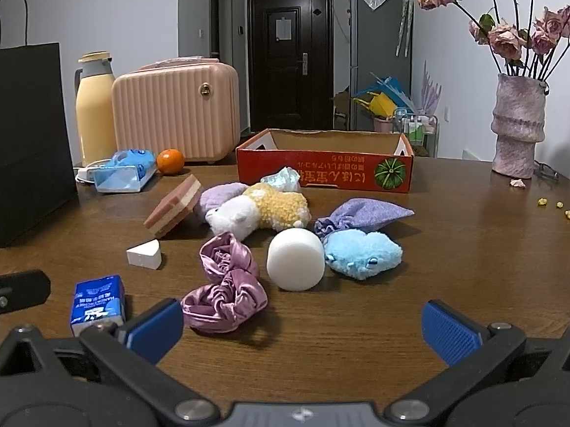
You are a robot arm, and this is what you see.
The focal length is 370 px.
I'm curious how wide the white foam cylinder is. Answer in centimeters. Round it. Tell me briefly.

For the white foam cylinder, the width is 6 centimeters.

Can you tell how far the light blue plush toy is from the camera? Answer in centimeters. Round it. Tell me briefly.

The camera sees the light blue plush toy at a depth of 39 centimeters.

Could you estimate how far the white foam cylinder is from the camera? Answer in centimeters. Round it. Tell me briefly.

From where the picture was taken, the white foam cylinder is about 36 centimeters away.

